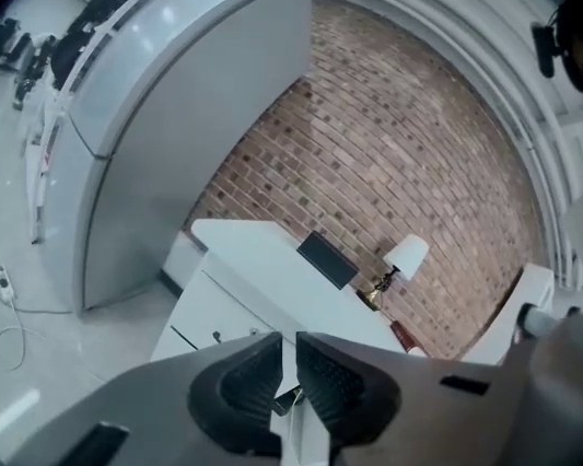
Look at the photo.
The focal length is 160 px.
Operator: Checking: how far is the surface at x=400, y=200 from my camera right now?
1: 1157mm
2: 489mm
3: 752mm
Robot: 3: 752mm
Operator: How far off is the surface at x=229, y=275 from whoever took this picture?
1: 281mm
2: 159mm
Robot: 1: 281mm
Operator: How far into the scene is the surface at x=140, y=292, counting from the camera?
1: 656mm
2: 1957mm
3: 1133mm
Robot: 1: 656mm
Operator: From where this photo was taken, how far away is the surface at x=186, y=115?
1: 392mm
2: 189mm
3: 91mm
Robot: 1: 392mm
Operator: Guess how far the surface at x=386, y=268 is from the lens.
1: 2638mm
2: 1438mm
3: 427mm
4: 784mm
Robot: 4: 784mm
